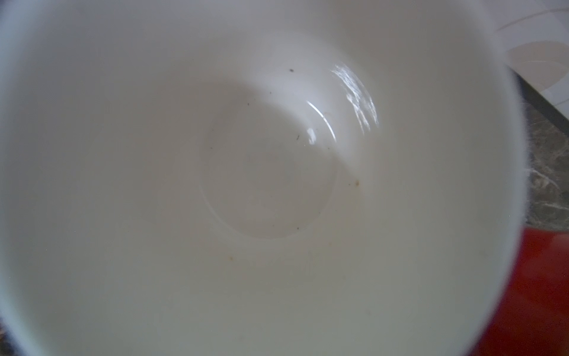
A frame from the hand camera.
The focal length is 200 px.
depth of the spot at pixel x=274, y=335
Looking through the camera, the spot at pixel x=274, y=335 is about 10.7 cm away.

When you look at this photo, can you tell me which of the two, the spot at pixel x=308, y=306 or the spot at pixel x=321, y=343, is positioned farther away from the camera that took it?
Ranking the spot at pixel x=308, y=306 and the spot at pixel x=321, y=343 by depth, the farther comes out as the spot at pixel x=308, y=306.

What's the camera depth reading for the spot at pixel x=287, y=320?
The spot at pixel x=287, y=320 sits 11.3 cm from the camera.

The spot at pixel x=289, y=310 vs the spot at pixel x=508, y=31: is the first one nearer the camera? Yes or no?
yes

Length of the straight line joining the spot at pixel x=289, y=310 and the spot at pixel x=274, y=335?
distance from the spot at pixel x=289, y=310 to the spot at pixel x=274, y=335 is roughly 1.5 cm

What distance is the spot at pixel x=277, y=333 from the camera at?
The spot at pixel x=277, y=333 sits 11.0 cm from the camera.

